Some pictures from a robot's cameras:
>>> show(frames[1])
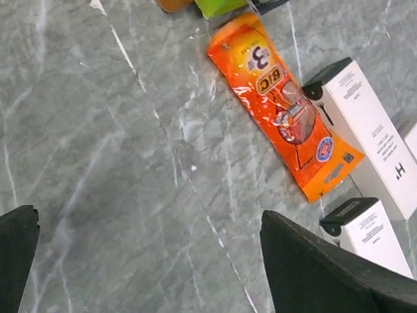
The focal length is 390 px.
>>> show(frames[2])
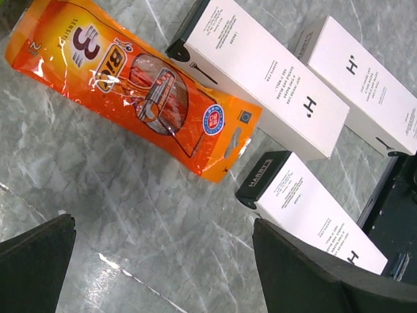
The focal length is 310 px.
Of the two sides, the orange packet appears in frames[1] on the right.
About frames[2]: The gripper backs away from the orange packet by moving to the right.
